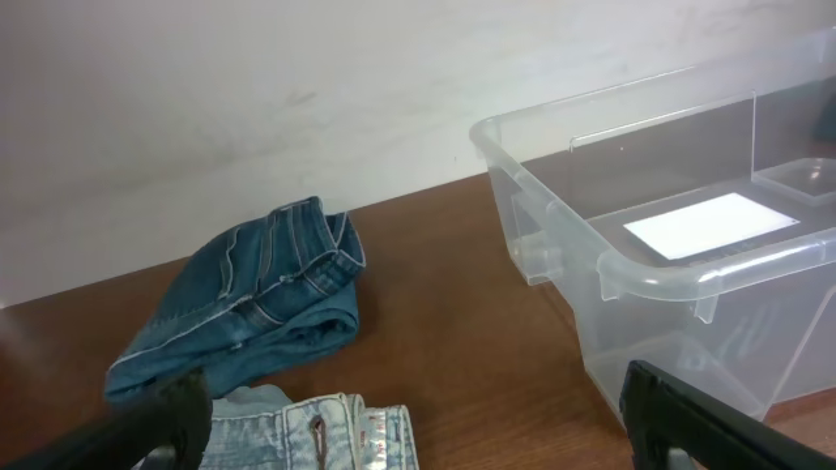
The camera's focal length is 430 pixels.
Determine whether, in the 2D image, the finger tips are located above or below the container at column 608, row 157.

below

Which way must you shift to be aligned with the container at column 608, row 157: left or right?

right

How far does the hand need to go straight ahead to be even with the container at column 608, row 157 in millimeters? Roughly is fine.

about 338 mm

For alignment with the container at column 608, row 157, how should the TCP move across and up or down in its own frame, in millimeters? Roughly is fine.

185 mm to the right, 41 mm down

